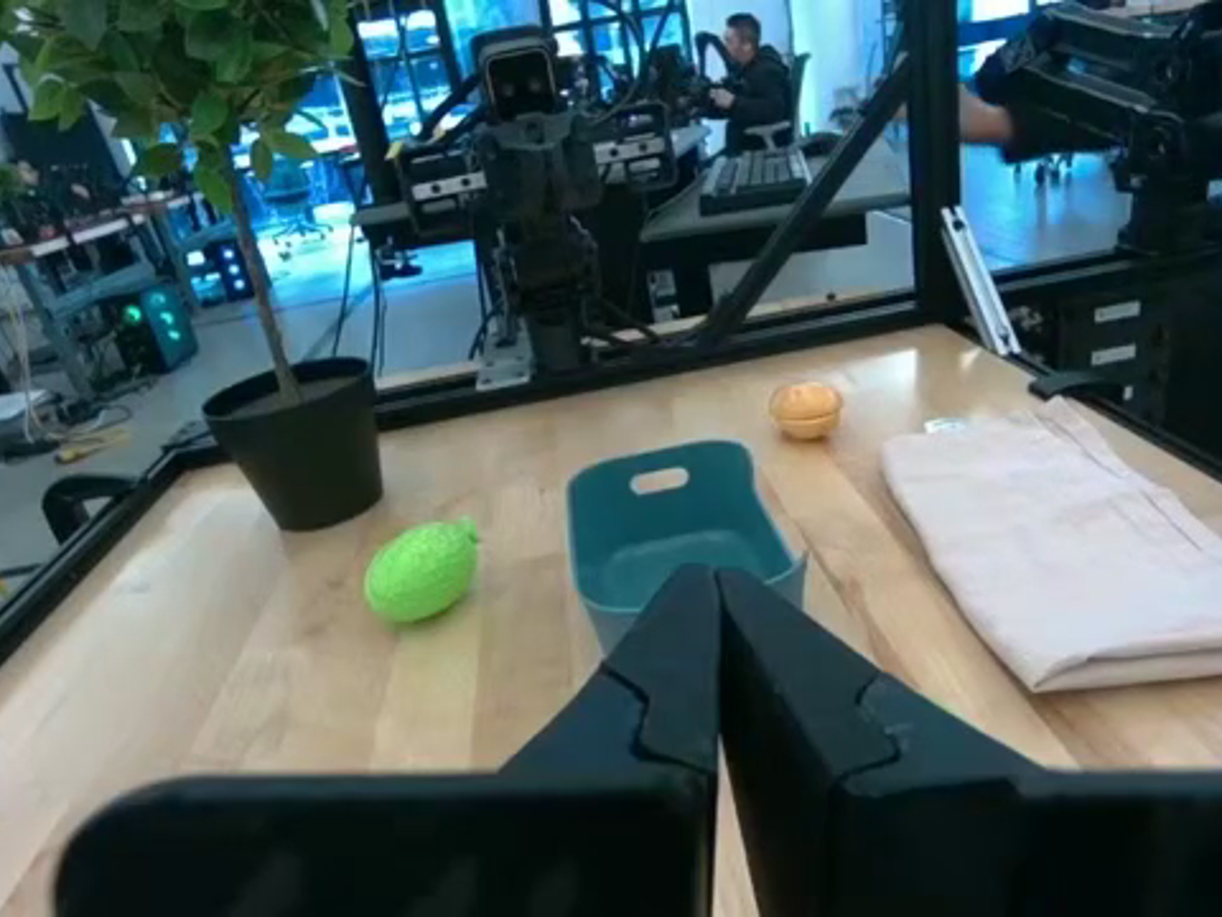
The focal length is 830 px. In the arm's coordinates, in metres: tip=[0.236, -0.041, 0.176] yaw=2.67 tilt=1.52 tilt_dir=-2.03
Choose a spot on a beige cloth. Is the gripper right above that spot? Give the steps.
Beige cloth: at (1106, 594)
Where the gripper would land: below the image
Offset right in the image: about 0.172 m
Offset up in the image: about 0.224 m
Image right, in the arm's axes = (cos(yaw), sin(yaw)) = (cos(2.67), sin(2.67)) = (-0.891, 0.454)
Image up, in the arm's axes = (-sin(yaw), cos(yaw)) = (-0.454, -0.891)
Move = offset right * image right + offset up * image up = 0.172 * (-0.891, 0.454) + 0.224 * (-0.454, -0.891) = (-0.255, -0.121) m
Goal = tip + move = (0.236, -0.041) + (-0.255, -0.121) = (-0.019, -0.162) m
Length of the move = sqrt((-0.255)^2 + (-0.121)^2) = 0.282 m
Lined up (within 0.02 m)? 0.282 >= 0.02, so no
